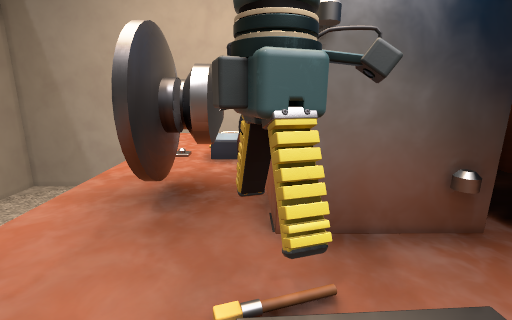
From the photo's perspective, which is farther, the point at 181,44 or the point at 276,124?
the point at 181,44

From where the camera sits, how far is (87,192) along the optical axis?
53.5 centimetres

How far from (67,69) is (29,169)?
3.769 ft

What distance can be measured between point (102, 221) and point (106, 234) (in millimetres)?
48

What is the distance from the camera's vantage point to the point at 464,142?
0.36 m

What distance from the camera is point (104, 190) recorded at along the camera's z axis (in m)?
0.55

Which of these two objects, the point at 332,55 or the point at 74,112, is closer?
the point at 332,55

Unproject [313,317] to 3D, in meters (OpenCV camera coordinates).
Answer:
(0.046, 0.127, 0.219)

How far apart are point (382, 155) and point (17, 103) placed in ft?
11.59

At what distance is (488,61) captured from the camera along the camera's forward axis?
33.5cm

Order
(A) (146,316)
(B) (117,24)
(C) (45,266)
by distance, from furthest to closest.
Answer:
(B) (117,24)
(C) (45,266)
(A) (146,316)

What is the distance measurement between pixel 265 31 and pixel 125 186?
0.51m

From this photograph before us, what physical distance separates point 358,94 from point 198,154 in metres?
0.65

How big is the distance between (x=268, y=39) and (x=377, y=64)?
0.288 feet

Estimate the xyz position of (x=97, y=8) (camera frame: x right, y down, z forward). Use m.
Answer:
(-1.498, -1.432, 2.565)

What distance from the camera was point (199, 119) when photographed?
482 millimetres

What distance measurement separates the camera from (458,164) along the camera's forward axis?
364mm

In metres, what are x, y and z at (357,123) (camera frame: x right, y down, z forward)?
(0.130, -0.047, 0.347)

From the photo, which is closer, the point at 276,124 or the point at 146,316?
the point at 276,124

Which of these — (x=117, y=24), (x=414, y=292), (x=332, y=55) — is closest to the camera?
(x=332, y=55)

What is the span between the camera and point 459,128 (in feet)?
1.16

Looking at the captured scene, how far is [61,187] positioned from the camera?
9.536ft

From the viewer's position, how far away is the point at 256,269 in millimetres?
302
